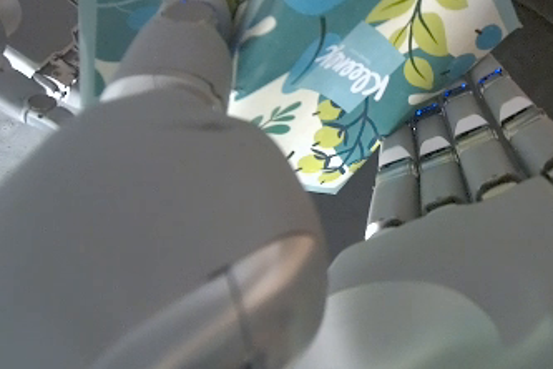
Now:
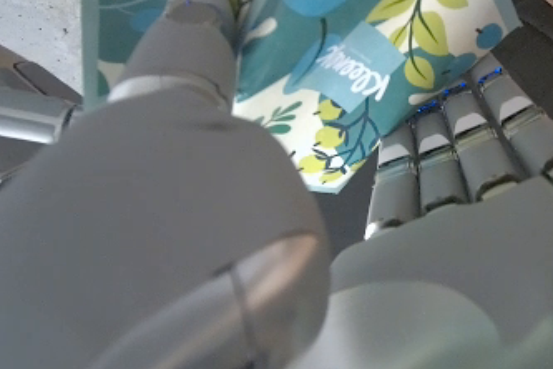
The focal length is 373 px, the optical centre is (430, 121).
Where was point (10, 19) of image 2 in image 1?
hidden
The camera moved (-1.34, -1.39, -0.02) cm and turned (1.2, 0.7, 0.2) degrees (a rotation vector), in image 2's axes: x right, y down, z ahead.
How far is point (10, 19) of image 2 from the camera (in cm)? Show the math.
Match in image 1: hidden, so can't triangulate
Estimated depth ≈ 71.3 cm
